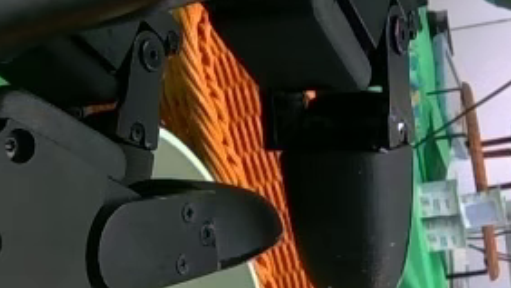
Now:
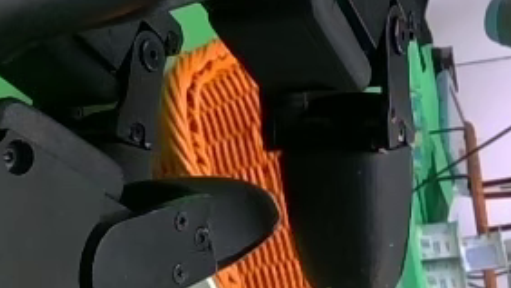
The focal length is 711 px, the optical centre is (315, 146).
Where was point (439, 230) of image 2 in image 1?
[438, 188]
